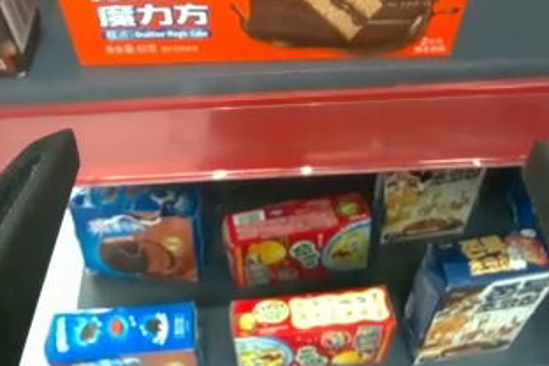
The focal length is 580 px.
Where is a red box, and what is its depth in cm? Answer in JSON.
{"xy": [308, 331], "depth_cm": 53.6}
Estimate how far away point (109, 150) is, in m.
0.265
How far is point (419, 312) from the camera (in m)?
0.552
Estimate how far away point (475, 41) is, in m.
0.275
